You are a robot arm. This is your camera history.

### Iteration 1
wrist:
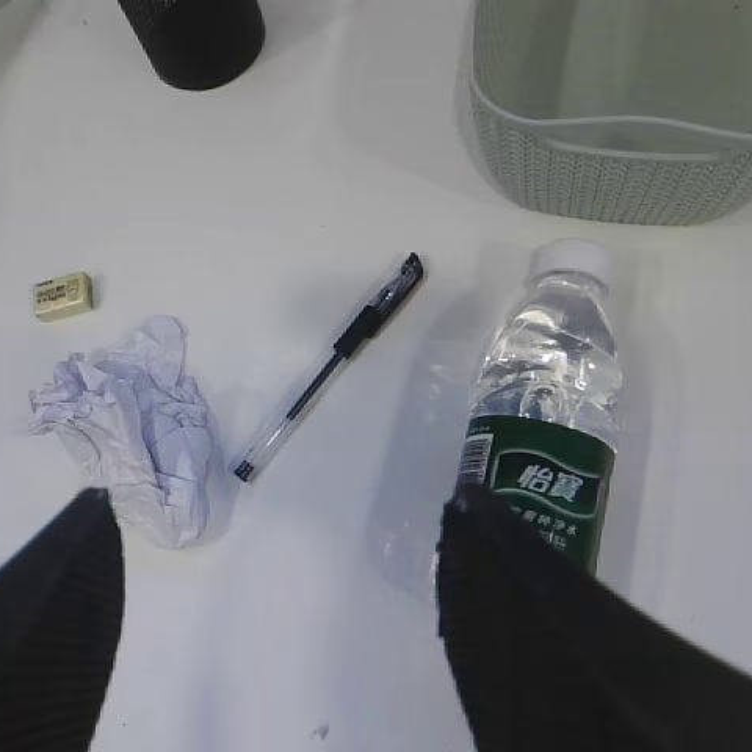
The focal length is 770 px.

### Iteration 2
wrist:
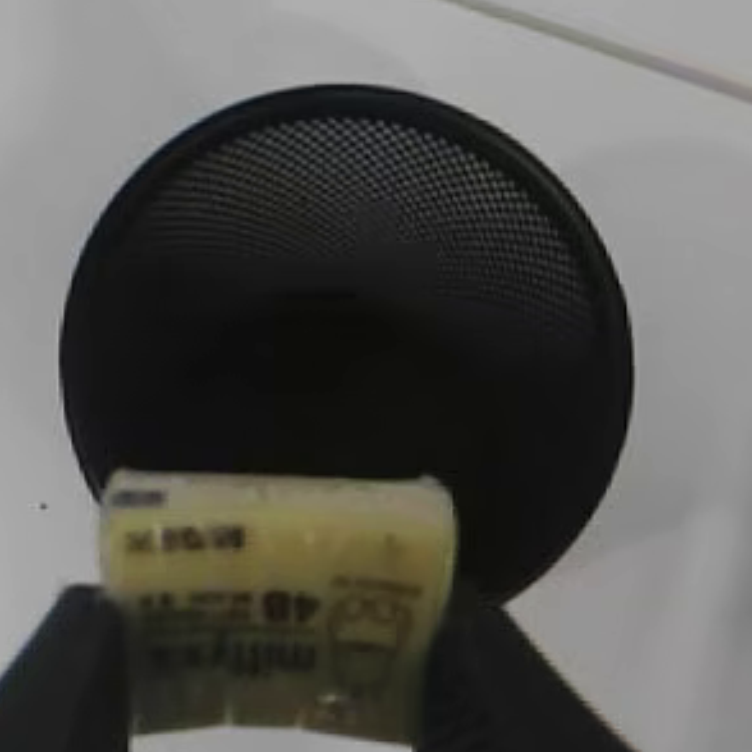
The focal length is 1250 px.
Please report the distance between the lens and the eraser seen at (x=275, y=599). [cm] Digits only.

11.2

